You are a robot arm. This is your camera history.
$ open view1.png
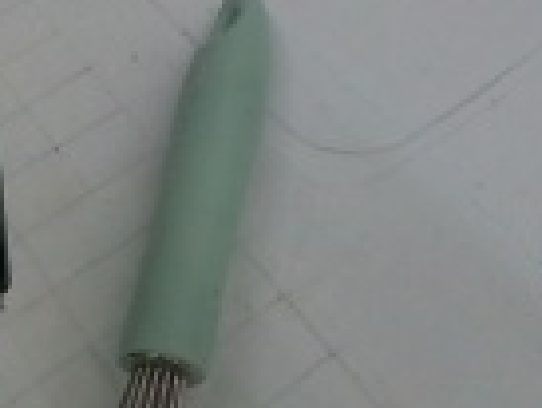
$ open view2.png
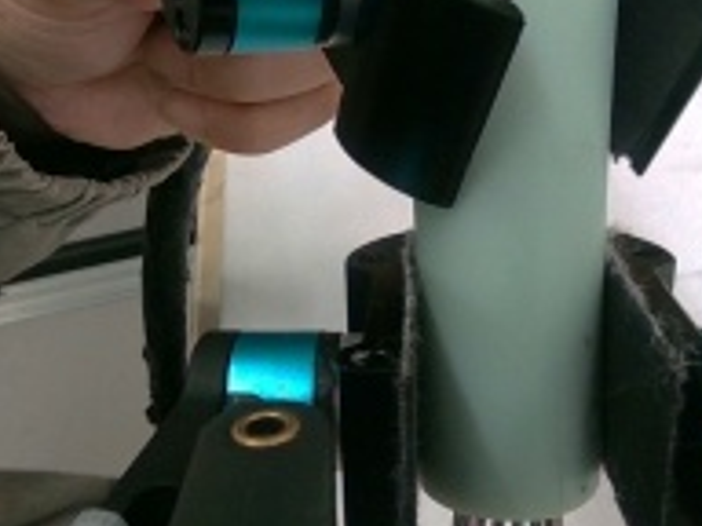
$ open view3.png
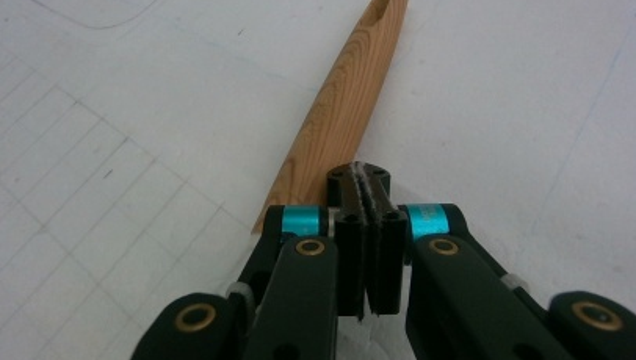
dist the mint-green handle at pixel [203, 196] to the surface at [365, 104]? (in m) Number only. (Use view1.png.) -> 0.065
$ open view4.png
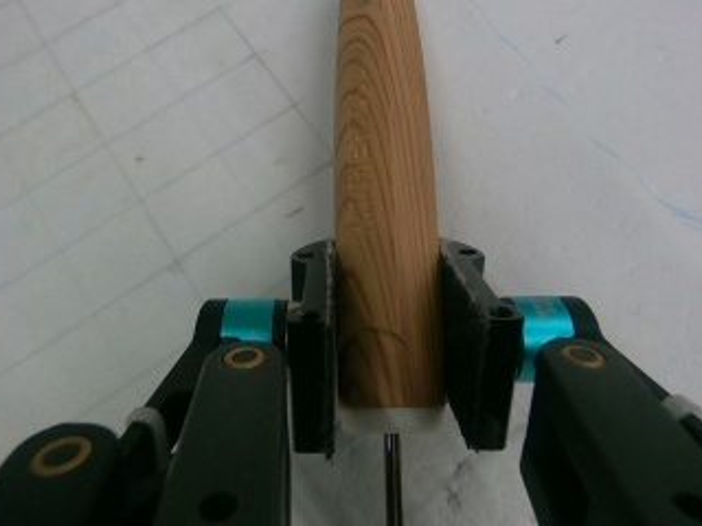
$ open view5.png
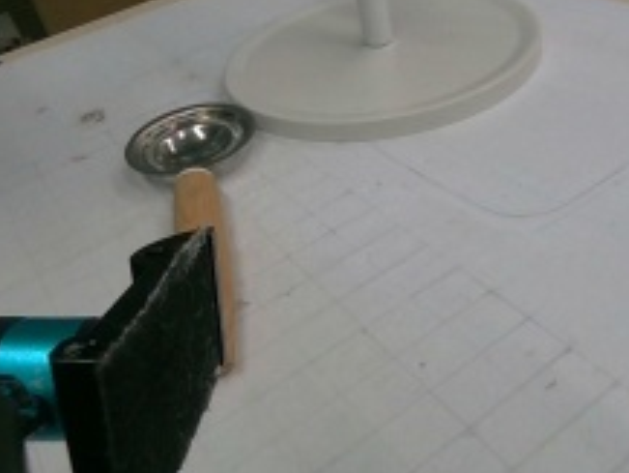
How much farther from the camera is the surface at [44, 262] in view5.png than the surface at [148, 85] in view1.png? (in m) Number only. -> 0.055
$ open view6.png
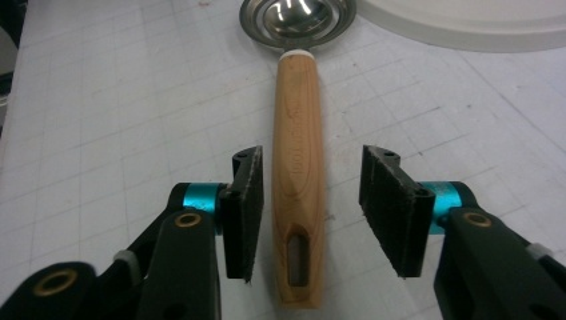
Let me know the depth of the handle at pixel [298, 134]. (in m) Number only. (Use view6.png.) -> 0.130
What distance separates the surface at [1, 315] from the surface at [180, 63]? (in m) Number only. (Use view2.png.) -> 1.359
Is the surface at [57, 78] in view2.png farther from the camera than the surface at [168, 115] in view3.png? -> Yes.
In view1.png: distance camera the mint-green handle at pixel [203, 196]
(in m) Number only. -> 0.220
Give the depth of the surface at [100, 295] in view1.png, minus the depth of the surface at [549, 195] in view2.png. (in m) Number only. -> 0.147
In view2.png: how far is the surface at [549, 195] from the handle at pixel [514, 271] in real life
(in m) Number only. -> 0.009
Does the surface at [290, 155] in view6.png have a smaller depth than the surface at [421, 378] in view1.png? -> Yes.
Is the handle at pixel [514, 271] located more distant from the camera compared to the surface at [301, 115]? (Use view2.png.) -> No.
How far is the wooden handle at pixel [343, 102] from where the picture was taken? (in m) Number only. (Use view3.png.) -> 0.101
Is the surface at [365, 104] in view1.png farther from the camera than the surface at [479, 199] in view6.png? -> Yes.
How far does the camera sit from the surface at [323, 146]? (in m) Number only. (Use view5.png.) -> 0.349
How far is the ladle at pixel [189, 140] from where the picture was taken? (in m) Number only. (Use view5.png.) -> 0.360
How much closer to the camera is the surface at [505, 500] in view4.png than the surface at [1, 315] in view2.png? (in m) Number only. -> 1.307
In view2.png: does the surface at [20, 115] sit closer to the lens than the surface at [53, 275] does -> Yes.
